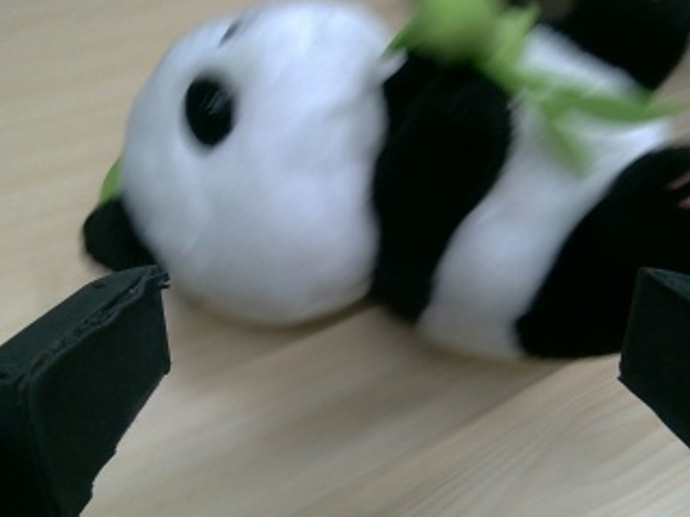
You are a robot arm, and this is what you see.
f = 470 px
Q1. How far are the point at [352, 492] and the panda at pixel [410, 182] from each other (mm)? A rough figure will do. Use a full sentence.
A1. The distance separating the point at [352, 492] and the panda at pixel [410, 182] is roughly 117 mm.

Q2. The point at [525, 487] to the point at [481, 123], how far (mm)? A rough figure will do. Use a full sentence.
A2. The point at [525, 487] and the point at [481, 123] sit about 137 mm from each other.

Q3. Estimate the distance between the camera and the panda at pixel [410, 182]. Give it in mm. A rough figure will do. Use a full sentence.
A3. The distance from the camera to the panda at pixel [410, 182] comes out to 143 mm.

Q4. Can you tell how far the point at [682, 244] is from the camera (mm)? A rough figure will do. Tell me briefly.
A4. The depth of the point at [682, 244] is 118 mm.

Q5. Check whether the distance from the camera to the point at [680, 31] is below 300 mm. Yes or no?
A5. yes

Q6. Pick the farther one: the point at [481, 123] or the point at [352, 492]. Use a full sentence.
A6. Depth comparison of the point at [481, 123] and the point at [352, 492]: the farther is the point at [352, 492].

Q7. Depth order question: does the point at [456, 345] come after the point at [641, 214] going away from the camera? Yes or no?
A7. yes

